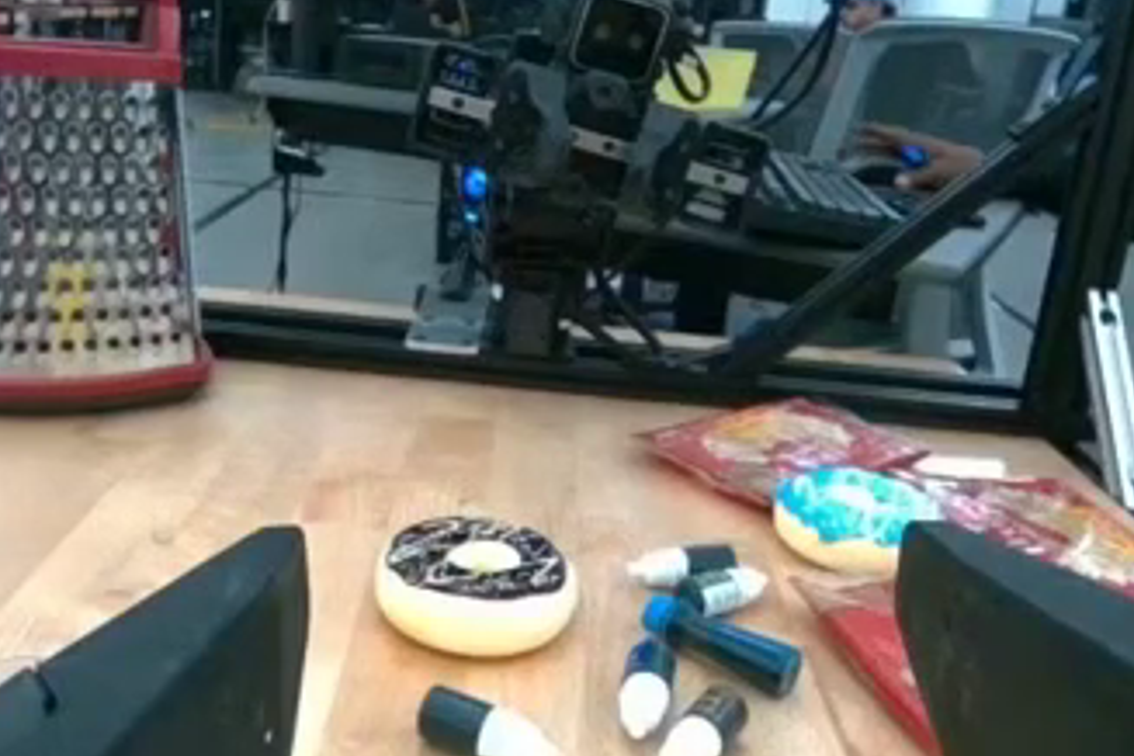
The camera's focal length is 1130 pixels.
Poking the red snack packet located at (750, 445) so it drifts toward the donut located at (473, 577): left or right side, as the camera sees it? Right
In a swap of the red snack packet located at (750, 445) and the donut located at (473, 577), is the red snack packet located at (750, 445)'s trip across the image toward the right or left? Left
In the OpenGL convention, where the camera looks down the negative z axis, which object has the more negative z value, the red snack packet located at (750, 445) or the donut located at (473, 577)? The red snack packet
